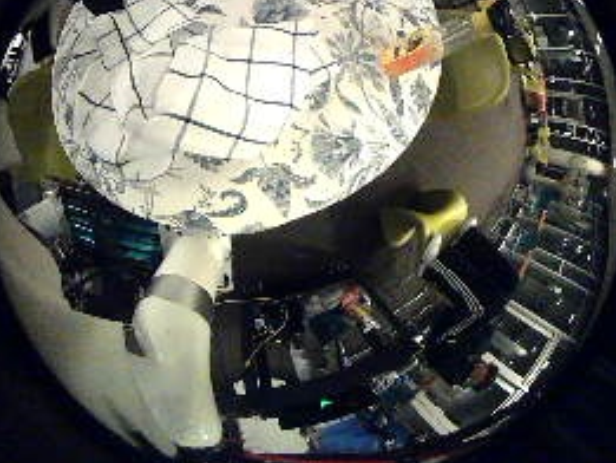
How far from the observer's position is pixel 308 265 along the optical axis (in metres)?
1.414

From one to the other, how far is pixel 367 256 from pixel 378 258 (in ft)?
0.498

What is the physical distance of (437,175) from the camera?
1.421m

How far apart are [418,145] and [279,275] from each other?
154.9 centimetres

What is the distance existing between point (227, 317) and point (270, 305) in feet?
0.983

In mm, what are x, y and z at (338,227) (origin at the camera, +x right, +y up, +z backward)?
(229, 21, -1340)

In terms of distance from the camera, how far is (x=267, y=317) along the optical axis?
50.26 inches

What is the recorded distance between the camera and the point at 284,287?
1.449 m

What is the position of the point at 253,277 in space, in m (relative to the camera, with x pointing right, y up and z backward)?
(-0.399, -0.359, -1.337)

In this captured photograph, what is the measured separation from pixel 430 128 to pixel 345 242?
48.99 inches

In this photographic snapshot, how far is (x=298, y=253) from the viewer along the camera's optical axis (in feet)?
4.408

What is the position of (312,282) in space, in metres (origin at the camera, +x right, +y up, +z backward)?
(0.038, -0.423, -1.503)

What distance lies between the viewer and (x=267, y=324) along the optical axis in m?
1.294

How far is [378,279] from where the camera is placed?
175.4cm

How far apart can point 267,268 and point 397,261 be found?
48.98 inches

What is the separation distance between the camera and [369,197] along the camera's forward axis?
1.293 metres

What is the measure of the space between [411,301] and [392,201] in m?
1.545

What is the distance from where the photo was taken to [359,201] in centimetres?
128.9
